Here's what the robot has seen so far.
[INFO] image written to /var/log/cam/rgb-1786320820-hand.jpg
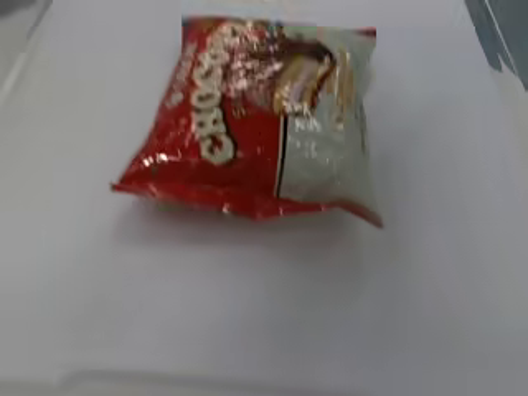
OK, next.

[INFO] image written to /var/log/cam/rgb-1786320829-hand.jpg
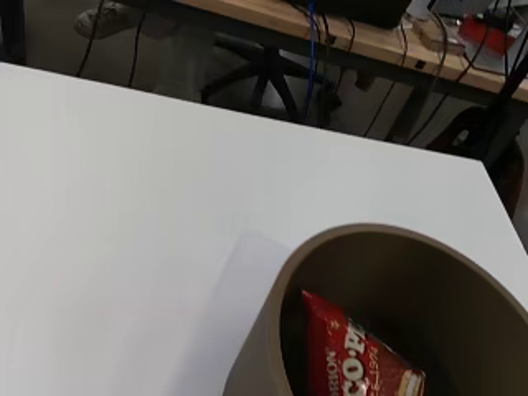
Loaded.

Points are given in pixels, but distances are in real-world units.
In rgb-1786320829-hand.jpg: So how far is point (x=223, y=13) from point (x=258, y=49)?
~106.9 centimeters
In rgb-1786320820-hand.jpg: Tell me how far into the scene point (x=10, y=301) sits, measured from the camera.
~30.4 centimeters
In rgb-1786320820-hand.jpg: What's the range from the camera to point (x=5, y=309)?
~30.1 centimeters
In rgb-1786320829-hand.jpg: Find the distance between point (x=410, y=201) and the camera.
~64.6 centimeters
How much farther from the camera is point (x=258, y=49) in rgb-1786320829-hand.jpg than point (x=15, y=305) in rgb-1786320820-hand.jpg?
178.2 centimeters
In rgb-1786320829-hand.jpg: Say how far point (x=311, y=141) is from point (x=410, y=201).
~15.1 centimeters
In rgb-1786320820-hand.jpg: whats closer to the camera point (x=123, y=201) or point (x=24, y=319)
Point (x=24, y=319)
